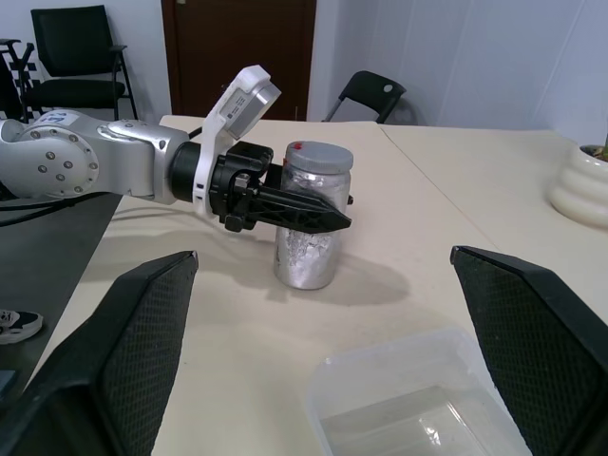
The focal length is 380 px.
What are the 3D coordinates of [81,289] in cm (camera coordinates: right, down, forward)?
(-16.0, 4.7, 27.1)

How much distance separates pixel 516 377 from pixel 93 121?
0.30 metres

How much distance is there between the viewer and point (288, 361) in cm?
24.0

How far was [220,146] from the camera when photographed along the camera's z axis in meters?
0.27

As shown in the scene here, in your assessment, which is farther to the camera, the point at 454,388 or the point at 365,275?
the point at 365,275

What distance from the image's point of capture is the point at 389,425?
210mm

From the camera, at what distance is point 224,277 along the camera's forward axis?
30.3 cm

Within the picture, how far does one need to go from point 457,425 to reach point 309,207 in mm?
161

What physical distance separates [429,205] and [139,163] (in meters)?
0.32

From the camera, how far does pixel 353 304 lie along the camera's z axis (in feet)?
0.96

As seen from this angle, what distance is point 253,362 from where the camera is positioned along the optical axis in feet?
0.78

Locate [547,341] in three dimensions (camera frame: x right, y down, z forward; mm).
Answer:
(44, 21, 65)

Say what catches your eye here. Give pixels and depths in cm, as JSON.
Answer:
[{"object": "jar", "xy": [310, 247], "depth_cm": 28.3}]

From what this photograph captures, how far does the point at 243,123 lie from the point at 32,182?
15.3 cm

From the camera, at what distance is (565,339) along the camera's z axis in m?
0.06

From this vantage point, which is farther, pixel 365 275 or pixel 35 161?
pixel 365 275

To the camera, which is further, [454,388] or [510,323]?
[454,388]

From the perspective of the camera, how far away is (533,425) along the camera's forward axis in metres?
0.07
